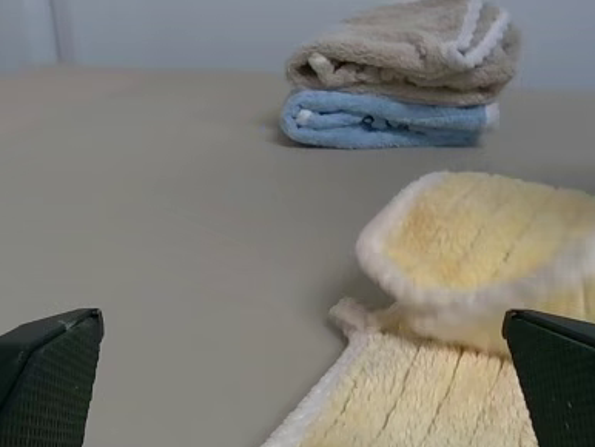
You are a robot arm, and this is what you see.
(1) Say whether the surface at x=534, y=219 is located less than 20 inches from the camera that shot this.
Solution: yes
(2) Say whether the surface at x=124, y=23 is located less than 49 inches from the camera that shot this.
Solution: yes
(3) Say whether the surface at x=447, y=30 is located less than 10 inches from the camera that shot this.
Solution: no
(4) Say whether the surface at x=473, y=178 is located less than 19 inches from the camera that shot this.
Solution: yes
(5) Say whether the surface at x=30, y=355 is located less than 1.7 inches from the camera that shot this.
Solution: no
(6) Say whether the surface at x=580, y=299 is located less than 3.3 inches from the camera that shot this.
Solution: no
